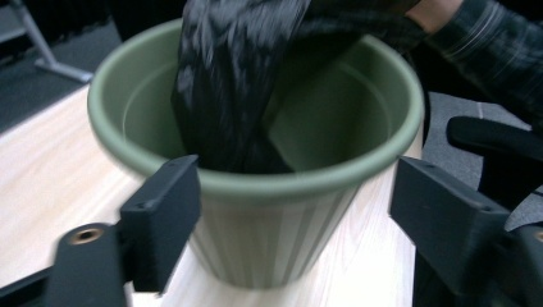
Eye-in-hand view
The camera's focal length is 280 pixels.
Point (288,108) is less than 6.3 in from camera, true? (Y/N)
N
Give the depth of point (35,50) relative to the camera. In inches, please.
78.6 in, roughly.
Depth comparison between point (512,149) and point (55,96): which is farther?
Point (55,96) is the more distant one.
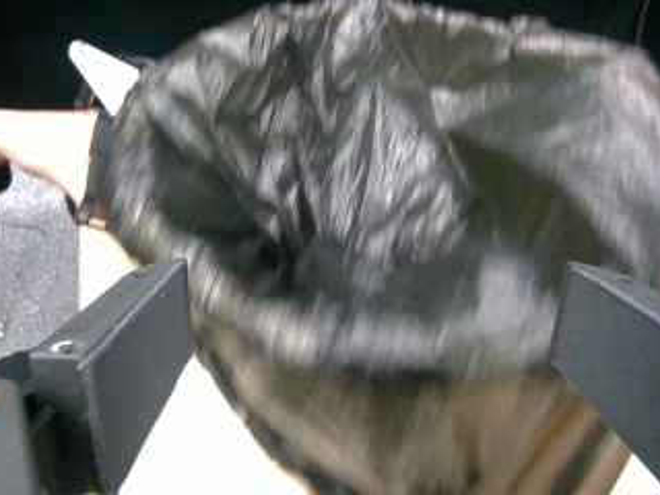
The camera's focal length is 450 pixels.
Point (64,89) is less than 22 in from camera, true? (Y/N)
N
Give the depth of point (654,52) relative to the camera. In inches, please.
53.5 in, roughly.
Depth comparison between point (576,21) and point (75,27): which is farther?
Point (576,21) is the more distant one.
